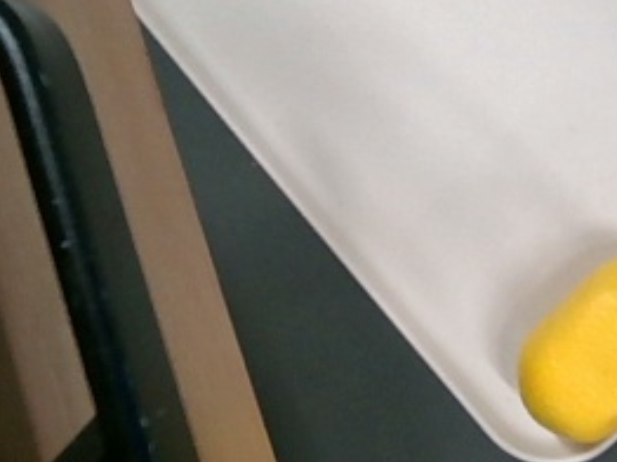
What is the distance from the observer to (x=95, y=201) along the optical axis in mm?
135

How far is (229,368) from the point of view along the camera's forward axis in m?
0.248

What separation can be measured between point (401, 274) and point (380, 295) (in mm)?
13

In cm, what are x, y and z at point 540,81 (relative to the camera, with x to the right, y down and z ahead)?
(9.7, -6.2, 37.0)

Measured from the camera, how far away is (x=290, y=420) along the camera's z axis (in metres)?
0.425

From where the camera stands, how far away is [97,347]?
0.425ft

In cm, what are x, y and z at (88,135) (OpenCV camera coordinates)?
(-3.1, -1.4, 13.8)

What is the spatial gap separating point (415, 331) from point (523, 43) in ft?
0.431

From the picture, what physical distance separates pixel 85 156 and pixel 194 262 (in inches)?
4.51

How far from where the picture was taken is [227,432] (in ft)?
0.779

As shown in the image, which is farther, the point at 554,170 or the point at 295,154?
the point at 295,154

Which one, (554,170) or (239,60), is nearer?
(554,170)

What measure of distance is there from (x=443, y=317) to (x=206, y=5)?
176 mm

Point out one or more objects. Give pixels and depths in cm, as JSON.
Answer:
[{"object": "handle", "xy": [85, 248], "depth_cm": 13.1}]

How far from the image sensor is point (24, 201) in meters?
0.193

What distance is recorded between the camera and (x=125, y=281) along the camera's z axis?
134 mm

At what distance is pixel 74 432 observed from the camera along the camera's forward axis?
0.187 meters

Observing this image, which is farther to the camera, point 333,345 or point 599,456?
point 333,345
